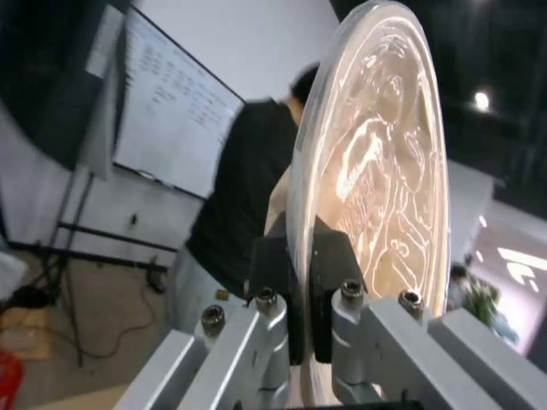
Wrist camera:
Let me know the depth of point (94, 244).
Close to 2469 millimetres.

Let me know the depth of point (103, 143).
Close to 1273 millimetres.

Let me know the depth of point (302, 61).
Close to 3043 millimetres.

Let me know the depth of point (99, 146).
Close to 1282 millimetres.

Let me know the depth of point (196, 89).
Close to 2449 millimetres.

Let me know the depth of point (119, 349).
Close to 1871 millimetres.

